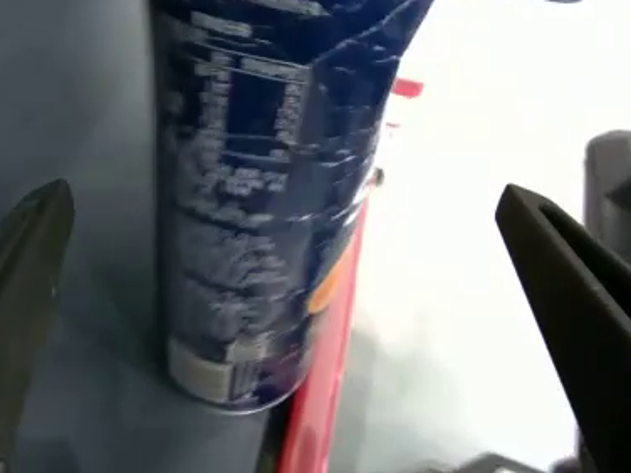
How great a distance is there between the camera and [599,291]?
0.101 meters

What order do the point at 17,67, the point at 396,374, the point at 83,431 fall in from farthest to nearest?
the point at 396,374
the point at 17,67
the point at 83,431

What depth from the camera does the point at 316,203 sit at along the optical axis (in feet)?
0.450

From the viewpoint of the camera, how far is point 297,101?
11.2 centimetres

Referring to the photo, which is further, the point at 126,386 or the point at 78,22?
the point at 78,22

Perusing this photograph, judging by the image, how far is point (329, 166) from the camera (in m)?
0.129

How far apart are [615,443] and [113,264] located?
0.210 meters

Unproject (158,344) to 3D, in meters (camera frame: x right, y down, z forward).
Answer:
(-0.067, 0.046, 0.229)

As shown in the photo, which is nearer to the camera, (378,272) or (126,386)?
(126,386)

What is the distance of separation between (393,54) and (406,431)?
3.921 ft

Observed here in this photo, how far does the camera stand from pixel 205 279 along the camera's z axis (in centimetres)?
15.6

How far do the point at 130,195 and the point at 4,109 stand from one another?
10.4cm

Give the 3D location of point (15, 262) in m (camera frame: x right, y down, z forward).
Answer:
(-0.054, 0.005, 0.093)

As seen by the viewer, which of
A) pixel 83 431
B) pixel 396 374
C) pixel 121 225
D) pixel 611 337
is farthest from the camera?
pixel 396 374

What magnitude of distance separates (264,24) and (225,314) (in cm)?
9.3

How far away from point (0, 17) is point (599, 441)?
416 mm

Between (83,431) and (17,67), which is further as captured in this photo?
(17,67)

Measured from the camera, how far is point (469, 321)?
4.423 feet

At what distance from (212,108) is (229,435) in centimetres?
14.2

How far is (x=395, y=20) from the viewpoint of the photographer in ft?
0.341

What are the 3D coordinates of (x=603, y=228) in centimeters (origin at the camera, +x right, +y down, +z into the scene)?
(25.7, -0.7, 53.3)

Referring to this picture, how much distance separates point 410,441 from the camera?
3.945ft

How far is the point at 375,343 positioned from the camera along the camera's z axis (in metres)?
1.332
